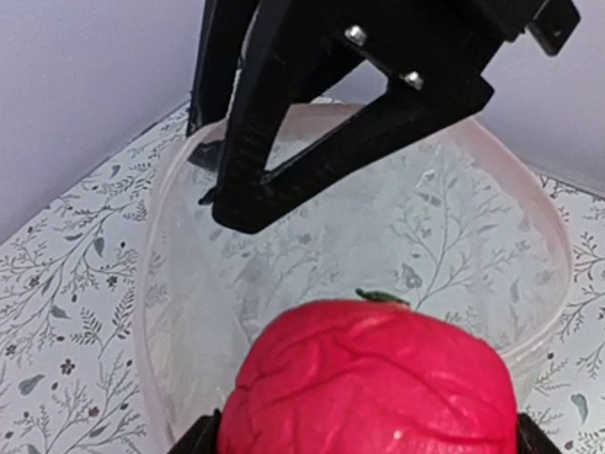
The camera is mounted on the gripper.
| range to the spot at pixel (259, 389) | 83 millimeters |
| range to the spot at pixel (519, 124) | 587 millimeters |
| range to the spot at pixel (467, 344) | 83 millimeters |
| range to the spot at pixel (396, 345) | 79 millimeters |
| range to the spot at pixel (390, 368) | 76 millimeters |
